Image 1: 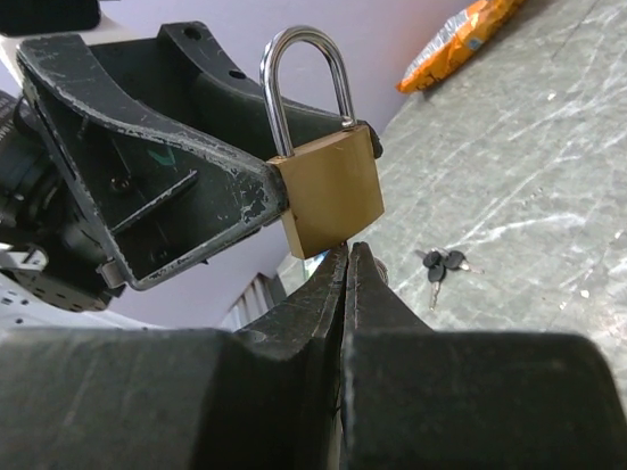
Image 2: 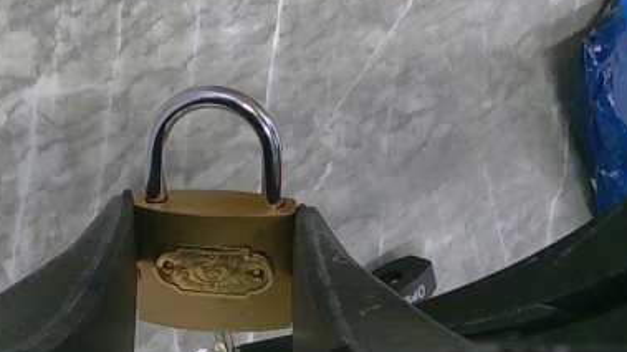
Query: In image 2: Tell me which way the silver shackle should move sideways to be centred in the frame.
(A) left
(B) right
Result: (B) right
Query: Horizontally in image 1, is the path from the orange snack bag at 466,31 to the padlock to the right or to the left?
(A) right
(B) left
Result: (B) left
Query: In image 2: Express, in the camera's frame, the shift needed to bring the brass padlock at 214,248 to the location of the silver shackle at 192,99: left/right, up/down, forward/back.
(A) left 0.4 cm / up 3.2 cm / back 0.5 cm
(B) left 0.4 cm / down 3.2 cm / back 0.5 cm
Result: (A) left 0.4 cm / up 3.2 cm / back 0.5 cm
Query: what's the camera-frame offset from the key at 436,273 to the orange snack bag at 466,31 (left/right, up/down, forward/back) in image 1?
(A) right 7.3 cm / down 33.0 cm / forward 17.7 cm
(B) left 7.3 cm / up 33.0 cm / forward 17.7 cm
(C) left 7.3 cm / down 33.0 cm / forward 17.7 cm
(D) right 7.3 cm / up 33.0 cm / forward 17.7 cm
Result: (D) right 7.3 cm / up 33.0 cm / forward 17.7 cm
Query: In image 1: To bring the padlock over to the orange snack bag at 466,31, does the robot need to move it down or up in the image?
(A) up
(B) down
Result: (A) up
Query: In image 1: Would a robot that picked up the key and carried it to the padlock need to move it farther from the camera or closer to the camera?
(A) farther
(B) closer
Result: (B) closer
